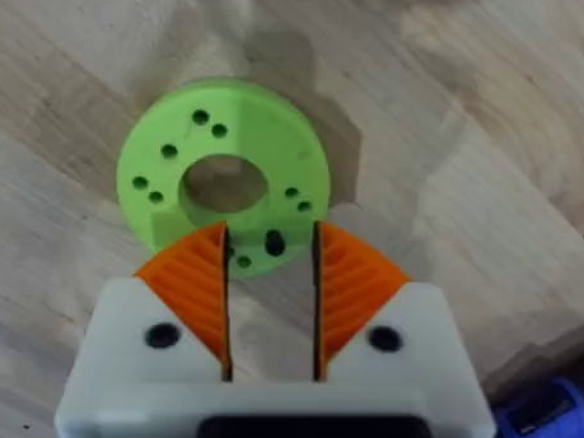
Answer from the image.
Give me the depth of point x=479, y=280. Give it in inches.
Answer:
10
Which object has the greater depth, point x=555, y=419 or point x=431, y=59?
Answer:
point x=555, y=419
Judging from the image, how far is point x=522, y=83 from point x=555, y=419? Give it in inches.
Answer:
7
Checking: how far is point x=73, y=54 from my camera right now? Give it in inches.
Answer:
7
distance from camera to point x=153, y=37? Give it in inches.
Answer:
7
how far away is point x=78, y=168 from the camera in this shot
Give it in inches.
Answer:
8
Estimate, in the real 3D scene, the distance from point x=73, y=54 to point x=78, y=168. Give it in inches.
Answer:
2
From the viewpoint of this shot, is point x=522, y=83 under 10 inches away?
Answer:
yep
